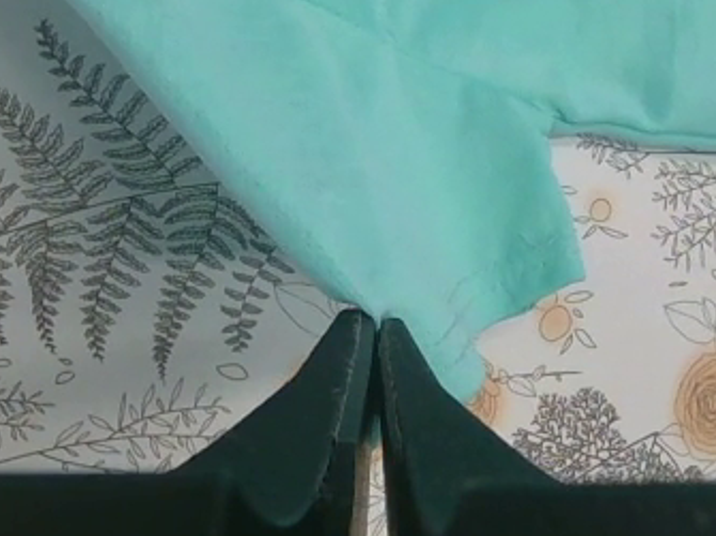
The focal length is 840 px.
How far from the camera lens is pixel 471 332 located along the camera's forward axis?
24.9 cm

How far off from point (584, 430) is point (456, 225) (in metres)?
0.096

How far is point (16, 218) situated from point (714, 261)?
0.770 feet

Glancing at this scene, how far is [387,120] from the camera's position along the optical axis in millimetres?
232

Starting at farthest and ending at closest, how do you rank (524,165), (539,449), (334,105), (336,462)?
(539,449) → (524,165) → (334,105) → (336,462)

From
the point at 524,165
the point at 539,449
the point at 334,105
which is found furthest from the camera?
the point at 539,449

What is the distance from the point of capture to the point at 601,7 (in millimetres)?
279

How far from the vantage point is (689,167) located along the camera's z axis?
296 millimetres

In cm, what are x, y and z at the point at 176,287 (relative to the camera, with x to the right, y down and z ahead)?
(-5.1, 0.5, 24.0)

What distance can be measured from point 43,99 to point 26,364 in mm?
71

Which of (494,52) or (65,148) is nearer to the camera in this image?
(65,148)

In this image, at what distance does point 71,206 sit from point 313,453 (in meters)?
0.165

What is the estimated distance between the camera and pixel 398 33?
25.2cm

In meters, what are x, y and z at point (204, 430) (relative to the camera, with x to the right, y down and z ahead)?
(-0.044, 0.047, 0.245)

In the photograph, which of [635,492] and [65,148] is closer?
[635,492]

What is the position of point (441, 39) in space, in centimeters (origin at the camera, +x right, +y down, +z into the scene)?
(2.6, -7.1, 25.6)

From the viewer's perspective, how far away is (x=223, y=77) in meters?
0.200

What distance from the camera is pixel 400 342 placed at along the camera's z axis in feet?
0.416

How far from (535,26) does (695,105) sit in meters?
0.065

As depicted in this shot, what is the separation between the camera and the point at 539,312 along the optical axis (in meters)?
0.278

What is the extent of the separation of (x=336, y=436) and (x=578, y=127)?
208 millimetres

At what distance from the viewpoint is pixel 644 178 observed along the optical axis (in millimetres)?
290

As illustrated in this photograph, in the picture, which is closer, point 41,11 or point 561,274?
point 41,11
